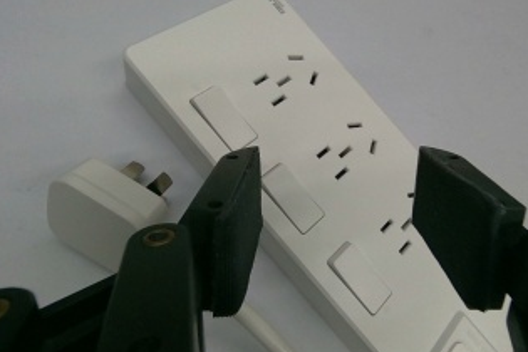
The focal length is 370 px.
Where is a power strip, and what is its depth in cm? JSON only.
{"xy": [327, 165], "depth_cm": 16.5}
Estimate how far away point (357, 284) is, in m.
0.150
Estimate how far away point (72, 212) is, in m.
0.123
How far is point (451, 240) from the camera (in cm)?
9.2
